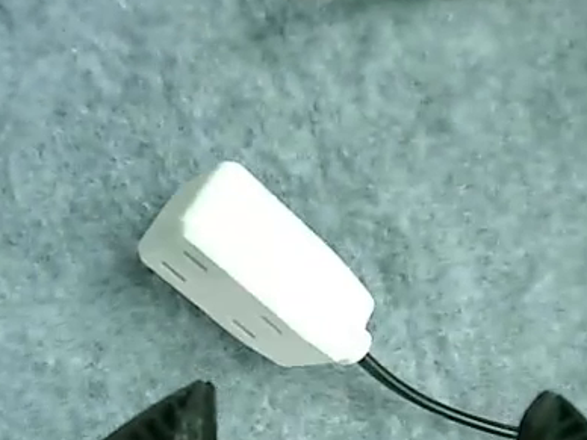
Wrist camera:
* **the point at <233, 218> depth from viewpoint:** 14.1 centimetres.
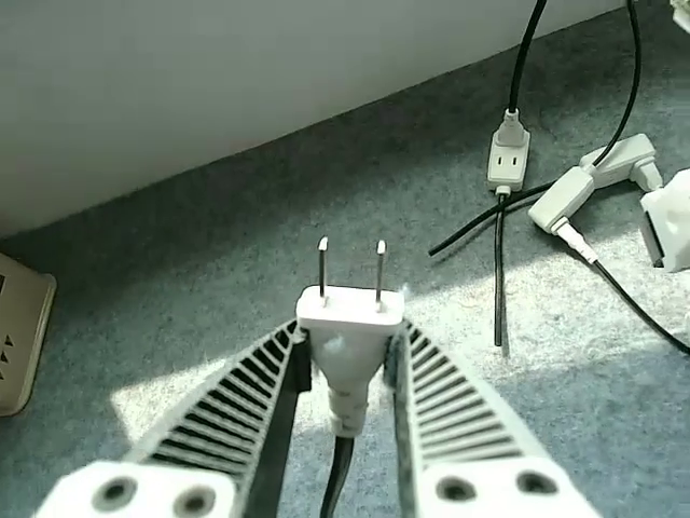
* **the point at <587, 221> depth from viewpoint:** 37.6 centimetres.
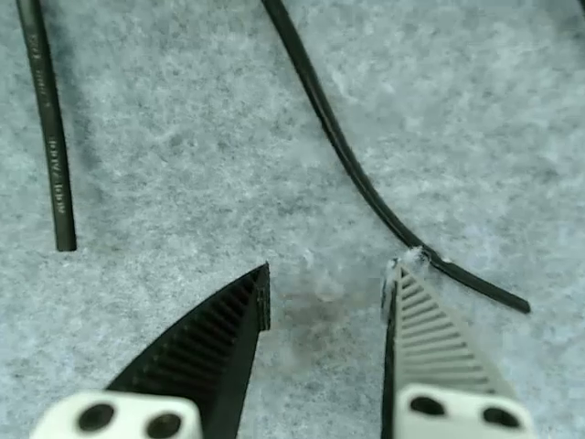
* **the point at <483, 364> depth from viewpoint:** 8.3 centimetres.
